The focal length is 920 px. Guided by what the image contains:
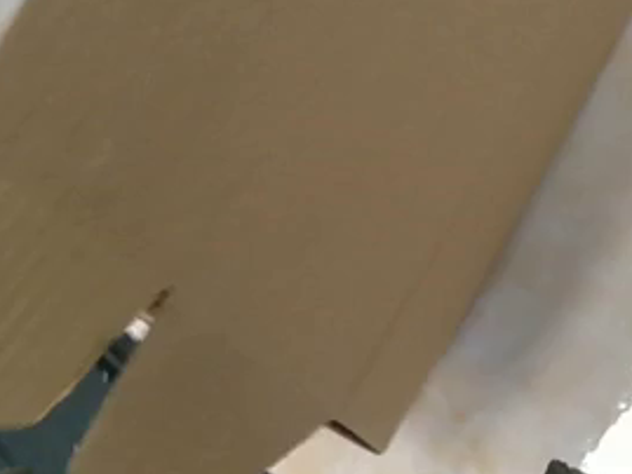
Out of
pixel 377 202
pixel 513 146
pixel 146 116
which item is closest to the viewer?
pixel 146 116

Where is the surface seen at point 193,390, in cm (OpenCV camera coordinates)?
(-2.5, 3.2, 18.8)

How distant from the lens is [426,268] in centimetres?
24.4

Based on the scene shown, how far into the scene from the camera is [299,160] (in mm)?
189

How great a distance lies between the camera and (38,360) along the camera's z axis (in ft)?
0.525

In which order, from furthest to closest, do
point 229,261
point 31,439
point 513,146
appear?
point 31,439 → point 513,146 → point 229,261

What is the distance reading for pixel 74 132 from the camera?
0.153 meters

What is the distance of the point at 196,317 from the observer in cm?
18.1

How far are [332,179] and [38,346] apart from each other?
7.2 cm

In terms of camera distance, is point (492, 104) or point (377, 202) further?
point (492, 104)

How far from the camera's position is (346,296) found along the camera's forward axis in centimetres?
21.5

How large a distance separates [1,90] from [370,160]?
0.087 meters

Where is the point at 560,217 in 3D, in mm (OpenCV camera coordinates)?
(83, -6, 318)

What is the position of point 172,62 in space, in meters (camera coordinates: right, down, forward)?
(-0.024, -0.029, 0.162)

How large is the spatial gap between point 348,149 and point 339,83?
0.048ft

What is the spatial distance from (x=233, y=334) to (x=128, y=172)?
45mm

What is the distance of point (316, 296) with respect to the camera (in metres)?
0.206

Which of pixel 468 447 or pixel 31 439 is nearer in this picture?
pixel 468 447

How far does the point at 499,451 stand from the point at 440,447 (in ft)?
0.069

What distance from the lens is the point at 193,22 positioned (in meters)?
0.163

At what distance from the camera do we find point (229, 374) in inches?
7.59

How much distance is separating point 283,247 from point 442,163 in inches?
2.22

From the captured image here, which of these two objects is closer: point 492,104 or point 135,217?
point 135,217
